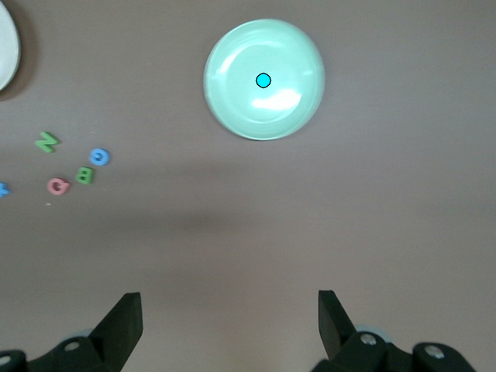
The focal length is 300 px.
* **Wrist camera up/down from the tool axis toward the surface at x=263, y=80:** Up.
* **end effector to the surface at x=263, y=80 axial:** 385 millimetres.
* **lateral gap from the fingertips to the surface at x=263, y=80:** 39 millimetres right.
